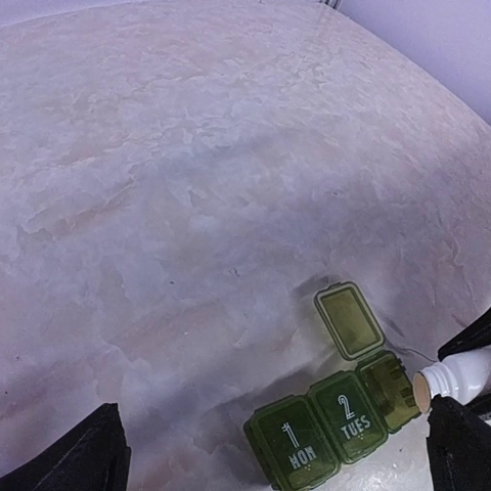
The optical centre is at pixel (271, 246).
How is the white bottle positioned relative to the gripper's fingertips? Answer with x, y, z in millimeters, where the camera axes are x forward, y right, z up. (45, 89, -7)
